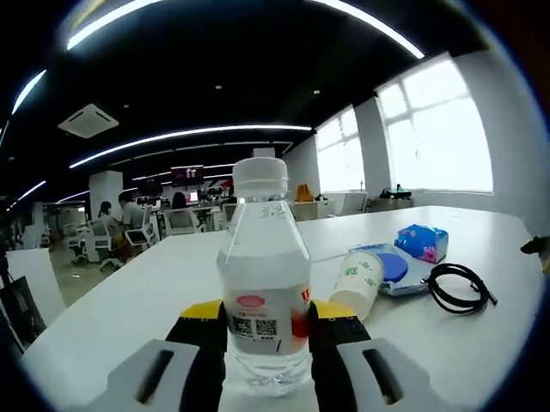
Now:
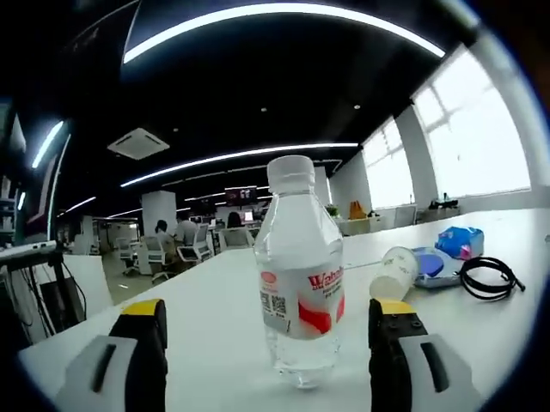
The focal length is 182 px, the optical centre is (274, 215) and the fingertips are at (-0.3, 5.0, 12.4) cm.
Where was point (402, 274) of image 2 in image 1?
[368, 286]
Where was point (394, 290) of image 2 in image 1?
[359, 306]
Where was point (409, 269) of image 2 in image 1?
[375, 280]
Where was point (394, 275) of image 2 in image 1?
[359, 290]
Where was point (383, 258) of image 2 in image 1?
[343, 263]
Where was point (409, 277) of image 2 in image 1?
[375, 289]
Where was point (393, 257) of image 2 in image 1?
[356, 264]
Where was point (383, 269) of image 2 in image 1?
[345, 281]
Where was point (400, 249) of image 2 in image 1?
[363, 254]
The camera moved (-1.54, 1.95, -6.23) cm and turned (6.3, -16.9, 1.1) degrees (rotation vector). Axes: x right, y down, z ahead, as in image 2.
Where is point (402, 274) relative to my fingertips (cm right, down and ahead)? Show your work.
Same point in image 1: (368, 286)
Lens distortion: too large to triangulate
Depth by eye ≈ 19.5 cm
Right of the camera ≈ 17.7 cm
Down from the camera ≈ 8.1 cm
From the fingertips = (right, down, depth) - fingertips = (17.7, 8.1, 19.5) - (-0.3, 5.0, 12.4) = (18.0, 3.1, 7.1) cm
Between the fingers? no
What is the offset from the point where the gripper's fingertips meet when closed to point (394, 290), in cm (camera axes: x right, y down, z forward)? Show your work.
Same point in image 1: (359, 306)
Lens distortion: large, but it mostly cancels out here
Without the rotation = (359, 306) rotated by (-6.3, 16.9, -1.1) degrees = (451, 355)
Parallax in y = 355 - 290 = 65 px
Pixels from centre = 355 - 215 = 140 px
Depth = (focal length × move down - pixels from centre × move ahead) / parallax = (182 × 1.95 - 140 × (-6.23)) / 65 = (354.9 - (-872.2)) / 65 = 1227.1 / 65 = 18.9 cm
Right of the camera ≈ 16.2 cm
Down from the camera ≈ 10.1 cm
From the fingertips = (right, down, depth) - fingertips = (16.2, 10.1, 18.9) - (-0.3, 5.0, 12.4) = (16.5, 5.1, 6.5) cm
Between the fingers? no
